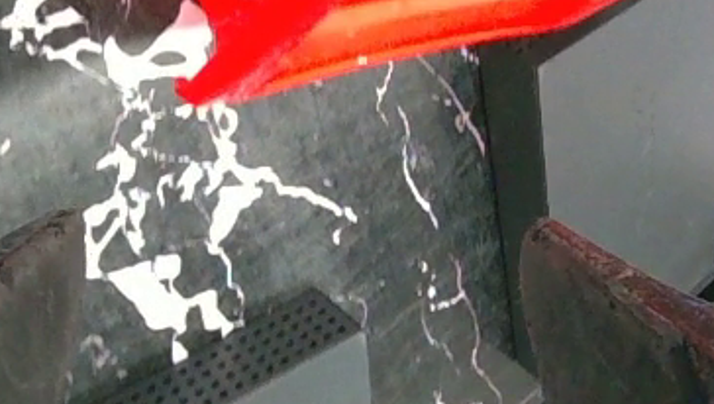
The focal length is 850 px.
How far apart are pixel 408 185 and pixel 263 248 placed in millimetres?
55

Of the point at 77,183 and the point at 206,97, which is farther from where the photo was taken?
the point at 77,183

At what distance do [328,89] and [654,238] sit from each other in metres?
0.168

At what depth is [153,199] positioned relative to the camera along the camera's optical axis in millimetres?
217

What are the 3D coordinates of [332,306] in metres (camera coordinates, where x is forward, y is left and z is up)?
(0.263, 0.008, -0.032)

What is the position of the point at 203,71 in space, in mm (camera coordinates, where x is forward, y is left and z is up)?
(169, 31, 27)

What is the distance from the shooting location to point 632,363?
0.102 metres

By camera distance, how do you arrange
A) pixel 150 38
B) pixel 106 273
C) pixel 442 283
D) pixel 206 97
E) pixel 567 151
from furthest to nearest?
1. pixel 442 283
2. pixel 567 151
3. pixel 106 273
4. pixel 150 38
5. pixel 206 97

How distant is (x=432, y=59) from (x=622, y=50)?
0.209 feet

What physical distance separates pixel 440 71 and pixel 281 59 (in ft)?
0.383

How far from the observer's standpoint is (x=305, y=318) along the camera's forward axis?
0.258 meters

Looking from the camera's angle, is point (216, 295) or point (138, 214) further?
point (216, 295)

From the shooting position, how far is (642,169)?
0.313 meters

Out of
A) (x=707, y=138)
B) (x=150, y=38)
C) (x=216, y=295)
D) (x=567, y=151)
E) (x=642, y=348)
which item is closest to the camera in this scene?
(x=642, y=348)

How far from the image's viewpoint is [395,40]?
0.597ft

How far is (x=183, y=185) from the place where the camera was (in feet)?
0.725

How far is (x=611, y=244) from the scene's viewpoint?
321 millimetres

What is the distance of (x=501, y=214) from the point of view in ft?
1.016

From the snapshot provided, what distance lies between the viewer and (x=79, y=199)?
0.668 feet

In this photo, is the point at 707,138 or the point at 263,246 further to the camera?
the point at 707,138

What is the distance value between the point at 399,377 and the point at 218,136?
0.452 ft

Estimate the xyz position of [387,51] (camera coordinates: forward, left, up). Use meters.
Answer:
(0.182, -0.006, 0.033)
